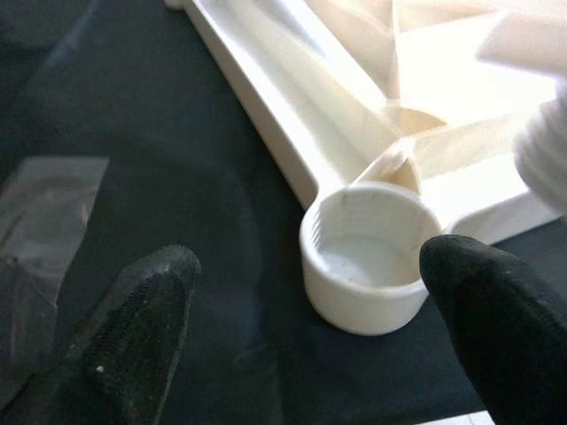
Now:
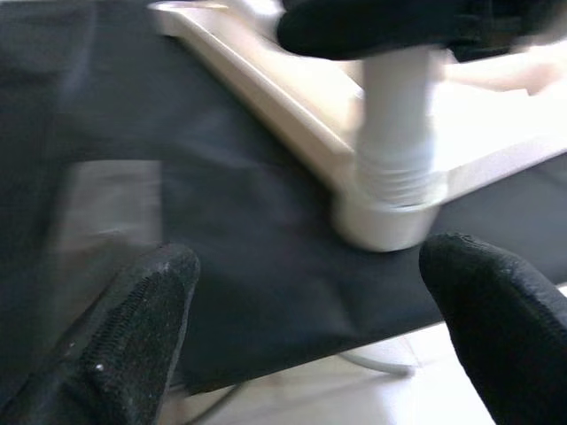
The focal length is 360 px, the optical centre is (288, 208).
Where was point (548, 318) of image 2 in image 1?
on the gripper
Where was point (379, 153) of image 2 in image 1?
moved
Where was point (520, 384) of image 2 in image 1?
on the gripper
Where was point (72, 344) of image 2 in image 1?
on the gripper
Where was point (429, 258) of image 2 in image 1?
on the gripper
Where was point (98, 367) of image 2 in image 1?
on the gripper
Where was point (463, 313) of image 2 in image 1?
on the gripper
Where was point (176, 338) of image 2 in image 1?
on the gripper
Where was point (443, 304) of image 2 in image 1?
on the gripper
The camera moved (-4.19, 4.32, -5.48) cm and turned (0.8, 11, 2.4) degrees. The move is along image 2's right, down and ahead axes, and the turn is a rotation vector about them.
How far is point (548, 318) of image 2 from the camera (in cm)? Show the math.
Same point in image 1: it moves with the camera, so can't triangulate
Depth ≈ 6.0 cm
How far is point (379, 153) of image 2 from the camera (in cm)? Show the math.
Same point in image 1: it moved, so can't triangulate
Depth ≈ 17.1 cm
